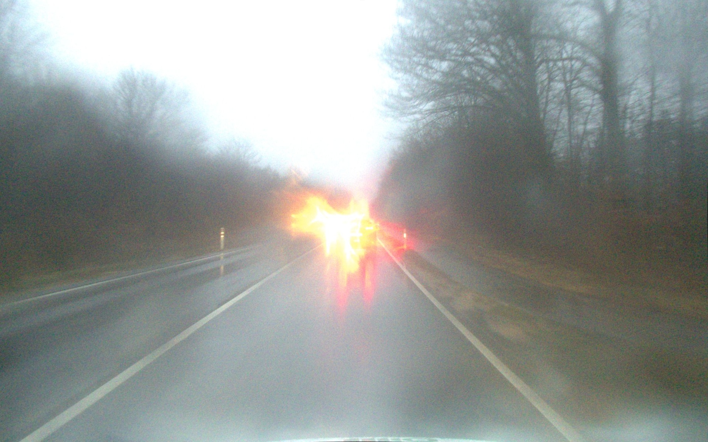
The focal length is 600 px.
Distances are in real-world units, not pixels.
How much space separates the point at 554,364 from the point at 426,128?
87.4ft

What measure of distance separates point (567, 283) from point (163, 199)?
1229 inches

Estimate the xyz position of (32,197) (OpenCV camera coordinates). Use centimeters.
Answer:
(-1369, -79, 2492)

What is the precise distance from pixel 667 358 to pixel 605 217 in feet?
43.4

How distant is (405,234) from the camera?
97.2 feet

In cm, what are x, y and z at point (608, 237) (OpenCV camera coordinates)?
(721, 56, 1728)

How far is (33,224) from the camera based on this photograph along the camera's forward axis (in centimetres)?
2225

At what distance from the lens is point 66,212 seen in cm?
2450

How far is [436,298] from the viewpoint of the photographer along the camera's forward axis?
11.7 metres

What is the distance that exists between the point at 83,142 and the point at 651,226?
29.9 m

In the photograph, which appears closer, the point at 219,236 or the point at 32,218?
the point at 32,218

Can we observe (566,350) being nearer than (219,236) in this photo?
Yes

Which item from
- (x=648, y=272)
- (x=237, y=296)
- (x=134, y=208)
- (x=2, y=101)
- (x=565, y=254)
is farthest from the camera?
(x=134, y=208)

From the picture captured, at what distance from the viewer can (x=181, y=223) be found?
137 ft

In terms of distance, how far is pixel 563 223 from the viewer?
2512cm

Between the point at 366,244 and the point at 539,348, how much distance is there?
17.3 meters

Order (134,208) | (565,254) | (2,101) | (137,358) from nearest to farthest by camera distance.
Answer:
(137,358) < (565,254) < (2,101) < (134,208)

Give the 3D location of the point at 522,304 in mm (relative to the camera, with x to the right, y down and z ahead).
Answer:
(2844, 1440, 10390)

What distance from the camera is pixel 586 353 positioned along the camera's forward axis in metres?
6.87

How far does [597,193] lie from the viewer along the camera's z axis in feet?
59.3

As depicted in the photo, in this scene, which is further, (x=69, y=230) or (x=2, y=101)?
(x=2, y=101)

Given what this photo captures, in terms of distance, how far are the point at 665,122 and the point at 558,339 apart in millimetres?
11482

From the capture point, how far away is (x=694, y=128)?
16.6 meters
